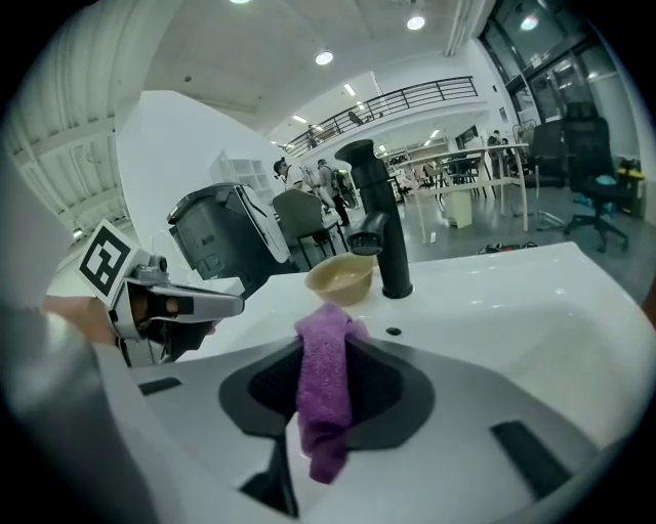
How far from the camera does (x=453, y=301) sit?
6.06 inches

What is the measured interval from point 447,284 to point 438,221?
1.871 meters

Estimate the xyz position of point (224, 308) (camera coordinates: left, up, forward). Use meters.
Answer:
(0.114, -0.055, 0.148)

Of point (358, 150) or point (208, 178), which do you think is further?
point (208, 178)

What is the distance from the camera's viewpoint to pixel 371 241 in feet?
0.356

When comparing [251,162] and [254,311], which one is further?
[251,162]

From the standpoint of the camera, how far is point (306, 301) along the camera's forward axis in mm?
276

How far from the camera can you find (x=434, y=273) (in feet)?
0.670

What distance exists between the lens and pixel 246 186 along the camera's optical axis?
110.5 centimetres

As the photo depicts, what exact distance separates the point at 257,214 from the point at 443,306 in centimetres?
128.4

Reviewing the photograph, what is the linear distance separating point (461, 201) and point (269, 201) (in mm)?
2765

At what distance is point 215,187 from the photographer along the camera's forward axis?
806mm

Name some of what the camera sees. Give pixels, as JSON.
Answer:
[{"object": "purple cloth", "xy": [325, 394]}, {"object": "black tap", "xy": [384, 220]}]

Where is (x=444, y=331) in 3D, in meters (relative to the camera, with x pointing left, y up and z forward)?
(-0.123, -0.077, 0.132)

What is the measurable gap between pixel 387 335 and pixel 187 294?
0.716 ft

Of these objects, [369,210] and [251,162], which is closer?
[369,210]

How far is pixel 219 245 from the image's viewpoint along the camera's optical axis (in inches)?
33.05

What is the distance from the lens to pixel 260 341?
0.221m
